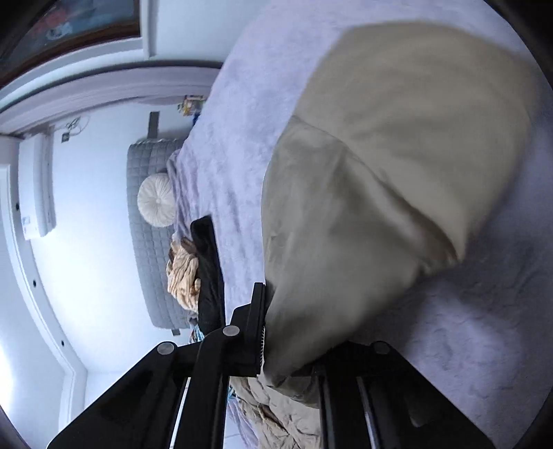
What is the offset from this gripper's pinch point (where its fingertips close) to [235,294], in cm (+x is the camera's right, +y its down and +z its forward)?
(-8.2, 10.1, 35.7)

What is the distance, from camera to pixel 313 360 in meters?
0.068

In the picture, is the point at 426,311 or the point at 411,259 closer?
the point at 411,259

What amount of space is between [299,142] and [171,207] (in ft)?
4.525

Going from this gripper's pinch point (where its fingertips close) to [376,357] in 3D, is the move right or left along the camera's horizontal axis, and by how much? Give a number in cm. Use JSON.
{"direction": "right", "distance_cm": 3.5}

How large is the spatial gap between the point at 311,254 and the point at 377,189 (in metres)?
0.038

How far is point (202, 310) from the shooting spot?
0.726 meters

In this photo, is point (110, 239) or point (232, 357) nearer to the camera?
point (232, 357)

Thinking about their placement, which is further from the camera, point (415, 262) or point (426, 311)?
point (426, 311)

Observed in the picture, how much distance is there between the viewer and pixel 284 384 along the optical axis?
9.0 cm

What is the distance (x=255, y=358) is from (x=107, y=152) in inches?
77.17

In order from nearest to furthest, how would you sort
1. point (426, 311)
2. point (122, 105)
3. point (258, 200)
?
1. point (426, 311)
2. point (258, 200)
3. point (122, 105)

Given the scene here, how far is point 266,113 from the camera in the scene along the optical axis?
223 millimetres

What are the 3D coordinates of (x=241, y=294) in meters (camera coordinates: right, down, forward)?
(-0.062, 0.124, 0.442)

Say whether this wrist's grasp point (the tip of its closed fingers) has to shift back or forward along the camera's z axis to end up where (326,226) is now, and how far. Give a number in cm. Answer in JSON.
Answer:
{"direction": "back", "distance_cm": 4.3}

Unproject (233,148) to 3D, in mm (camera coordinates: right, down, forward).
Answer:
(-65, -154, 348)

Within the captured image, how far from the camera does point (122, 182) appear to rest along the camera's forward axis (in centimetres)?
140.8

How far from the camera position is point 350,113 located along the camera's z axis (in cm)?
9.3

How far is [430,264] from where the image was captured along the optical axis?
0.062 meters

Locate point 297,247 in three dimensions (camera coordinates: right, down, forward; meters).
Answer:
(0.012, 0.005, 0.095)

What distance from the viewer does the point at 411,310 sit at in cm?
9.7

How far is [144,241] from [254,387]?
4.943 ft

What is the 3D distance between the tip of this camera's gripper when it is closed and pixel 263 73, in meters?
0.254

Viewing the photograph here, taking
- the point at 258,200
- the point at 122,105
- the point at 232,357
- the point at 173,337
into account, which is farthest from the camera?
the point at 173,337

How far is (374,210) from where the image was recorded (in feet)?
0.248

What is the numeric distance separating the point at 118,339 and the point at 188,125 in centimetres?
220.0

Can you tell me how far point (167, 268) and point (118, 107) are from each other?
1.467m
